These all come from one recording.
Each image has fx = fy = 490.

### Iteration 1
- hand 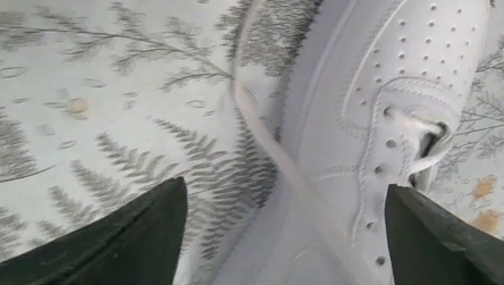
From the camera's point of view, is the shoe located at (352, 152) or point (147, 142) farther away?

point (147, 142)

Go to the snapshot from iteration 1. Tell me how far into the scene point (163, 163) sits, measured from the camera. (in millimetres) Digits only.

272

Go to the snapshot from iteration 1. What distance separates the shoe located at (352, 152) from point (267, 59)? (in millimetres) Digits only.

74


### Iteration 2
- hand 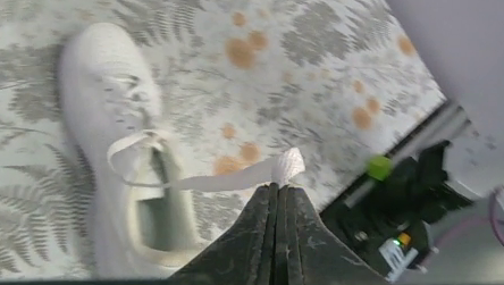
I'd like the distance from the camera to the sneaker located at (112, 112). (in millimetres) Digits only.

464


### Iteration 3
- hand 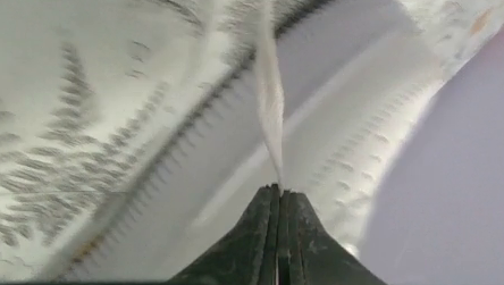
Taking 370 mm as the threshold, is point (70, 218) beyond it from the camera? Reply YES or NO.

NO


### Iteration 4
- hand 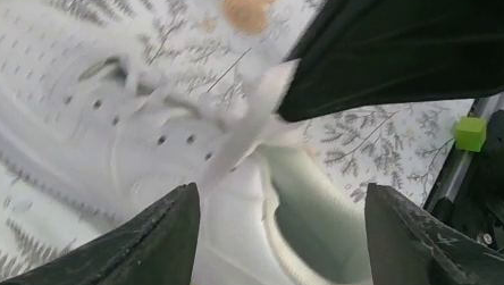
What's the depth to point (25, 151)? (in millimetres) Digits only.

273

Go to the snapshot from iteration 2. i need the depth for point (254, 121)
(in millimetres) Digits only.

643

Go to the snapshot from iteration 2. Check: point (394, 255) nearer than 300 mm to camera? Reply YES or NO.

NO


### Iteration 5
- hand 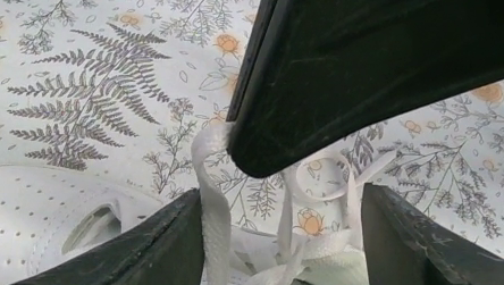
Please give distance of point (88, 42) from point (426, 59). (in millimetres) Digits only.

323

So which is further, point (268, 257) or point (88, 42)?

point (88, 42)

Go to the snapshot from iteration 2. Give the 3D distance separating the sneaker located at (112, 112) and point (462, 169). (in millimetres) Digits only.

394

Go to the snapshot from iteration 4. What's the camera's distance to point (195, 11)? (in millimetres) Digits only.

410


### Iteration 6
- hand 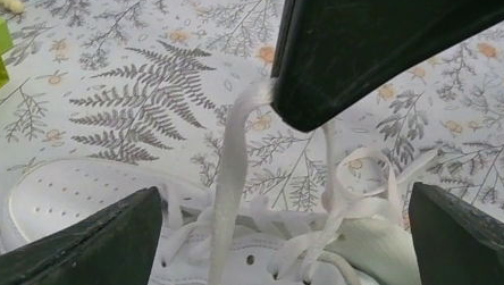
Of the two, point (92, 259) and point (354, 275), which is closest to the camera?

point (92, 259)

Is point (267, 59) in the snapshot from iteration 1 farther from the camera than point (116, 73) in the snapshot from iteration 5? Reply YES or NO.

NO

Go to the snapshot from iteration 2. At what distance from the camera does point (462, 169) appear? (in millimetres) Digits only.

558

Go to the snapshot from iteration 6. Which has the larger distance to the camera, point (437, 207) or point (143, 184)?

point (143, 184)

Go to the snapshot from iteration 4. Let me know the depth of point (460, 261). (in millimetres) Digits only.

83

